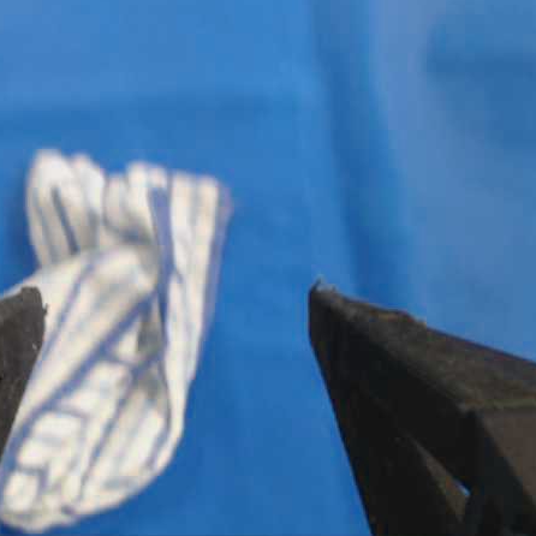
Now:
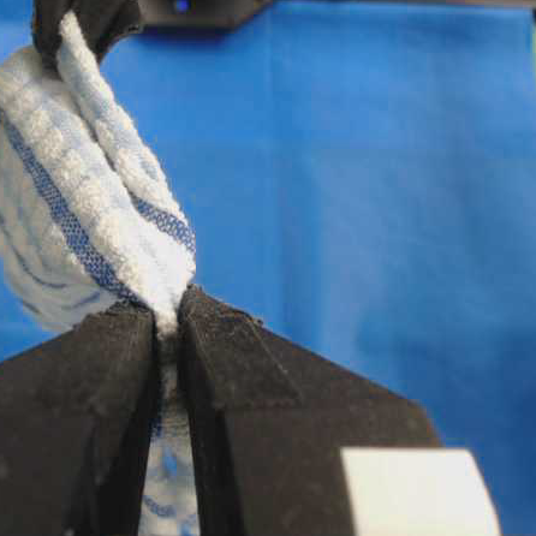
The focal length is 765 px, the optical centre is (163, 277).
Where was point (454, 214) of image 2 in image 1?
out of view
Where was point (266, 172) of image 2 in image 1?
out of view
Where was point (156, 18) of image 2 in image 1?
out of view
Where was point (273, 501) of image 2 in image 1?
on the gripper
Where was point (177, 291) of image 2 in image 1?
moved
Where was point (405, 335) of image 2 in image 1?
[494, 42]
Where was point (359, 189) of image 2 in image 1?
out of view
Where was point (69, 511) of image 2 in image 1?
on the gripper
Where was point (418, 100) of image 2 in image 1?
out of view
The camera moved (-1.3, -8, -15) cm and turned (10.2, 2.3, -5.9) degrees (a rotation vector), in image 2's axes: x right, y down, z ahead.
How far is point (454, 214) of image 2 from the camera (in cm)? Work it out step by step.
Same point in image 1: out of view, so can't triangulate
Depth ≈ 64.6 cm
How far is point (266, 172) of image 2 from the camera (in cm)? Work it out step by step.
Same point in image 1: out of view, so can't triangulate
Depth ≈ 65.9 cm
